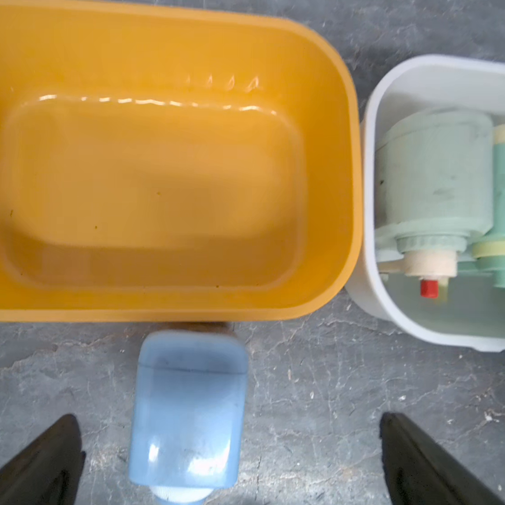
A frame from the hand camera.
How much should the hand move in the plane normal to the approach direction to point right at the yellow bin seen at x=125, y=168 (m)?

Shift 0.074m to the left and 0.046m up.

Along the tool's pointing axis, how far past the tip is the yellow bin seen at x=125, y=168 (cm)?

Around 16.5cm forward.

